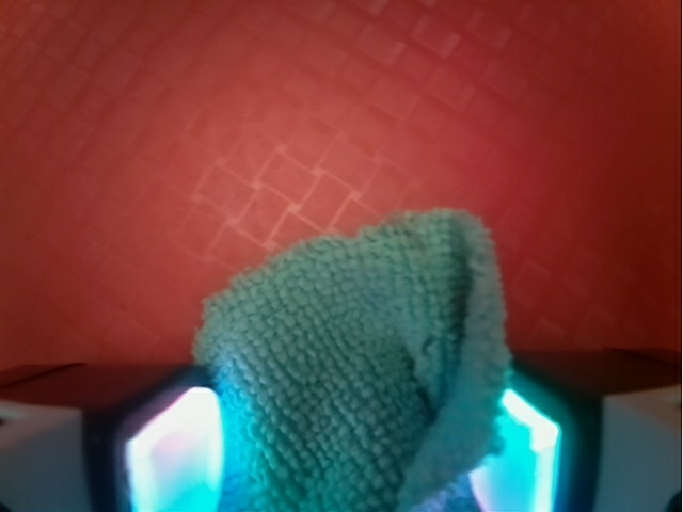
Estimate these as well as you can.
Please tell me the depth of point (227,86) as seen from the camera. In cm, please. 10.1cm
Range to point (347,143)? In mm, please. 100mm
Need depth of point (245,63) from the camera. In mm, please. 101mm
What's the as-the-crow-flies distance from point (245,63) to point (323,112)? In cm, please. 2.8cm
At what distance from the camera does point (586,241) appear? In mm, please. 99mm
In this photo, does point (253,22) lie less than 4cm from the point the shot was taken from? nope
